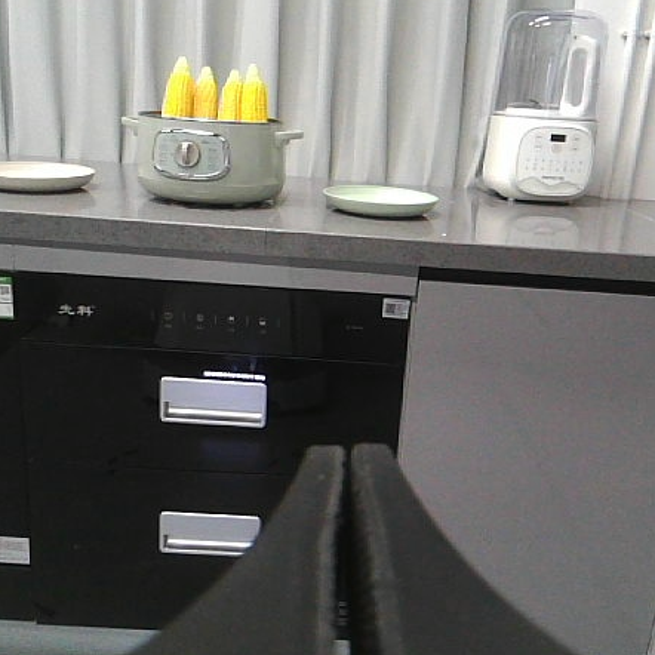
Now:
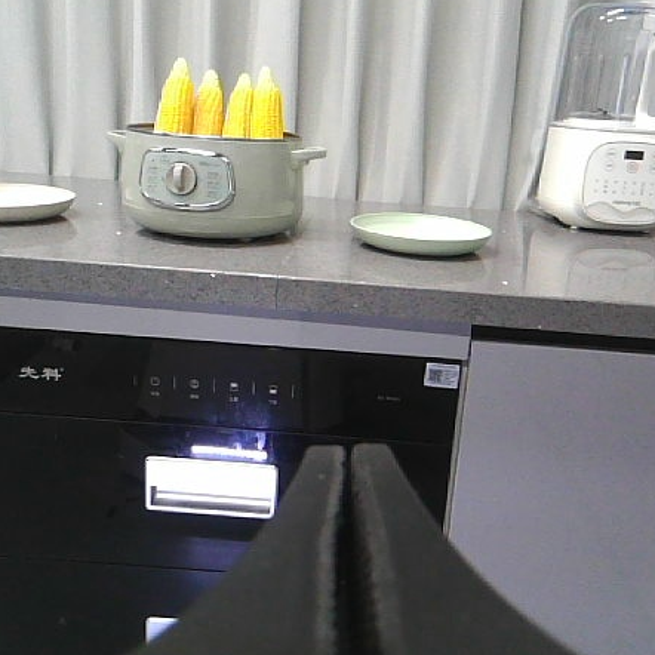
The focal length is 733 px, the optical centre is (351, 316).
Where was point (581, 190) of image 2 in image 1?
[515, 167]
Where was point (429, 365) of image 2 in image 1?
[385, 300]
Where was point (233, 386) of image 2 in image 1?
[230, 319]
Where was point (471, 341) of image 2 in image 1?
[419, 280]
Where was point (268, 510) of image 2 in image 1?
[260, 420]
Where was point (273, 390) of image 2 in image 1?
[262, 322]
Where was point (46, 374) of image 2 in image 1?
[81, 310]
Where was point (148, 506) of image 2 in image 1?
[163, 418]
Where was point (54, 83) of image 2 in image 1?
[65, 78]
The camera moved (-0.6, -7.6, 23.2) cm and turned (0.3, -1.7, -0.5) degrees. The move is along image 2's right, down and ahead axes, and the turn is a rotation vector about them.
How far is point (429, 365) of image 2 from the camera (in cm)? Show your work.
In image 1: (385, 300)
Lens distortion: small
Corrected for the turn = (385, 300) rotated by (-0.3, 1.7, 0.5) degrees = (407, 304)
Disparity in y = 304 - 365 = -61 px
Pixels from centre = 304 - 316 = -12 px
Depth = (focal length * move down - pixels from centre * move ahead) / disparity = (733 * (-7.6) - (-12) * 23.2) / (-61) = (-5570.8 - (-278.4)) / (-61) = -5292.4 / (-61) = 86.8 cm
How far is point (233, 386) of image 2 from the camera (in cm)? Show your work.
In image 1: (230, 319)
Lens distortion: small
Corrected for the turn = (230, 319) rotated by (-0.3, 1.7, 0.5) degrees = (252, 322)
Disparity in y = 322 - 386 = -64 px
Pixels from centre = 322 - 316 = 6 px
Depth = (focal length * move down - pixels from centre * move ahead) / disparity = (733 * (-7.6) - 6 * 23.2) / (-64) = (-5570.8 - 139.2) / (-64) = -5710 / (-64) = 89.2 cm
